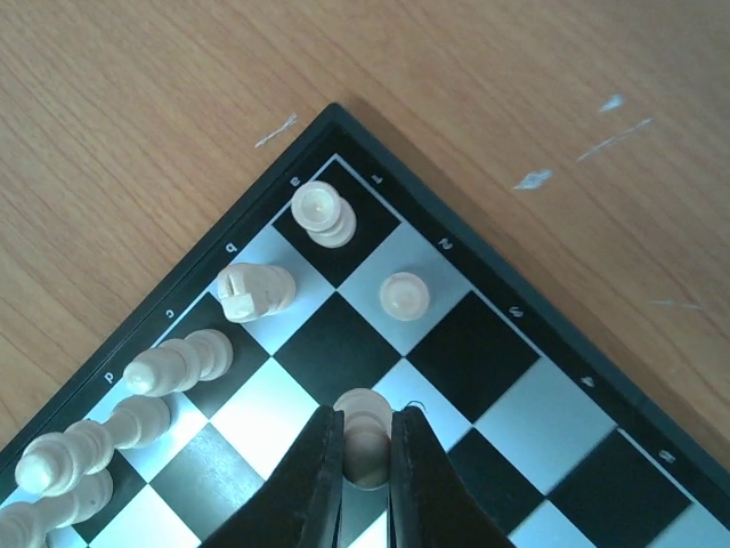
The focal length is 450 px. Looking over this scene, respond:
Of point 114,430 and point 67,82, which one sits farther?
point 67,82

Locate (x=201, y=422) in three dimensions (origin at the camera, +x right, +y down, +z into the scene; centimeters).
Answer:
(-5.7, 5.1, 15.3)

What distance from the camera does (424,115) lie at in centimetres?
16.5

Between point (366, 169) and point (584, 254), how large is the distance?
8.3 cm

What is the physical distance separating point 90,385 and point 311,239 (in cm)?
9.5

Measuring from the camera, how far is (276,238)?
0.499ft

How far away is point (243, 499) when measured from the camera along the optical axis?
0.495ft

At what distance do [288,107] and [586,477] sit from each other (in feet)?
0.54

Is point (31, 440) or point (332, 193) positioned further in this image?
point (31, 440)

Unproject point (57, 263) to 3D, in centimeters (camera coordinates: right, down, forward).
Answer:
(-12.4, -0.4, 17.7)

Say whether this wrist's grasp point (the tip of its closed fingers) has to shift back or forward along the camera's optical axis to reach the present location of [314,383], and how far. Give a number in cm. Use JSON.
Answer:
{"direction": "forward", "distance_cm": 5.4}

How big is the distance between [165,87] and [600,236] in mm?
174

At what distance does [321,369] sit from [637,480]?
0.351 feet

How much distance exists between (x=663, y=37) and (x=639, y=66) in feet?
0.04

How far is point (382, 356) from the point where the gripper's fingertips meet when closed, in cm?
5.3

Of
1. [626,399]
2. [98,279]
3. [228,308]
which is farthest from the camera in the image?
[98,279]

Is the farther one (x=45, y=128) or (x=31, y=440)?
(x=45, y=128)

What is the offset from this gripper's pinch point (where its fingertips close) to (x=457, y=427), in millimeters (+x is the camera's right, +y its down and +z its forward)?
(29, 16, 50)

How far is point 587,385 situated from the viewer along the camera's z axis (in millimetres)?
142

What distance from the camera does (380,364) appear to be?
148 millimetres

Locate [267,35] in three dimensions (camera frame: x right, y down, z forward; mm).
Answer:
(-38, -92, 171)

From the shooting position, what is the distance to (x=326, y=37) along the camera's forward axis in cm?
16.9

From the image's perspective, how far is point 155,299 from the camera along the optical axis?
0.16 meters

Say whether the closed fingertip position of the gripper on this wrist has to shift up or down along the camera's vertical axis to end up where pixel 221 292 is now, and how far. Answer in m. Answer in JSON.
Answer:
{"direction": "up", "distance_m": 0.029}

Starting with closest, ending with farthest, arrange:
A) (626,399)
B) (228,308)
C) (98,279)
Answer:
(228,308) < (626,399) < (98,279)

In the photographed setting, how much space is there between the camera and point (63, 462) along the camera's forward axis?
10.9cm

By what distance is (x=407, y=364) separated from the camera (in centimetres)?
14.7
